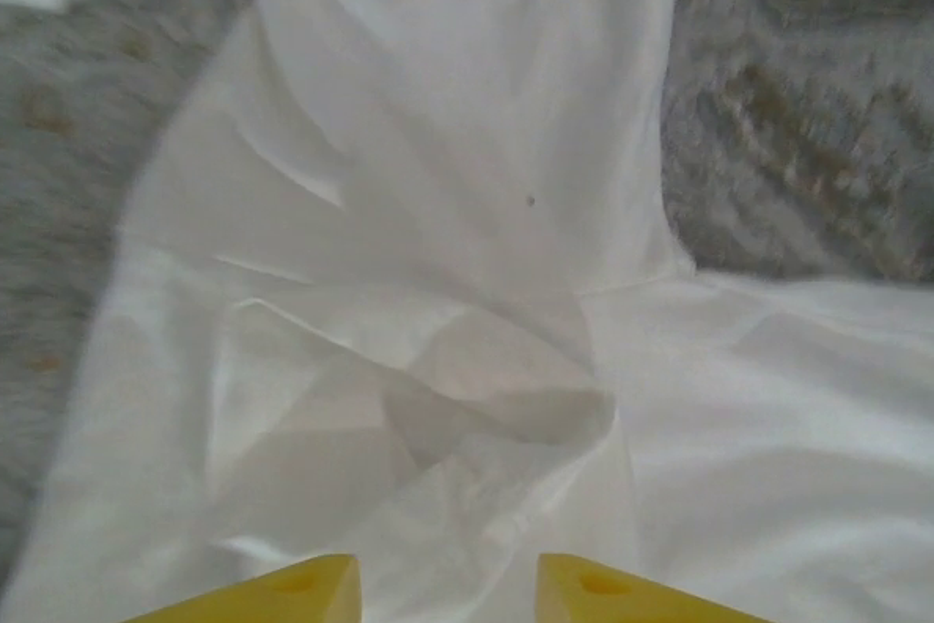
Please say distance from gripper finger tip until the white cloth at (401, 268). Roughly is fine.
0.12 m
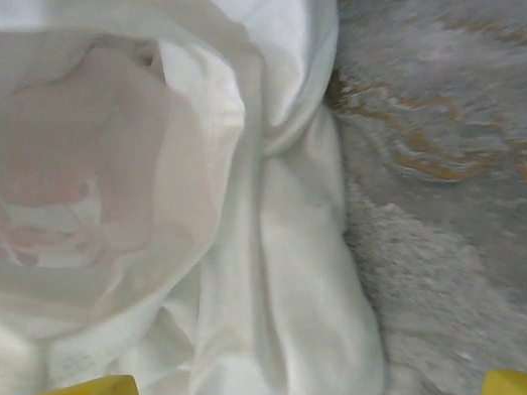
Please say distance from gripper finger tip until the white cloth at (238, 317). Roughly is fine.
0.06 m
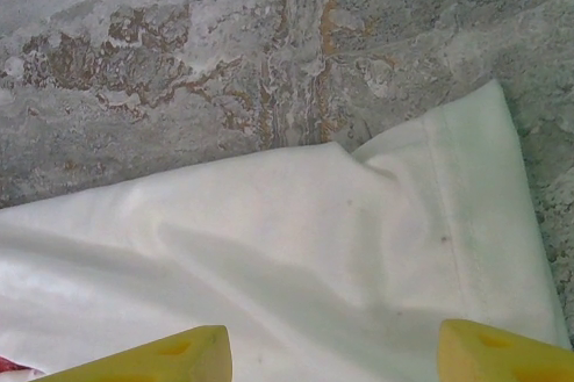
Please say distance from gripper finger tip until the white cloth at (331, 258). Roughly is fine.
0.07 m
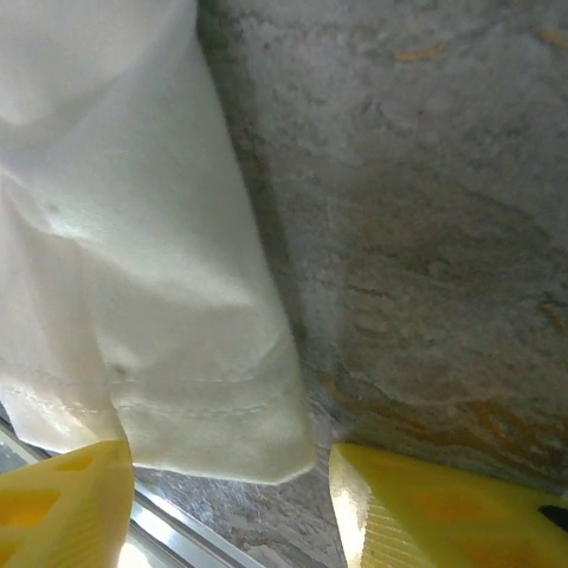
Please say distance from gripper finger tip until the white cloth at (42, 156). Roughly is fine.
0.07 m
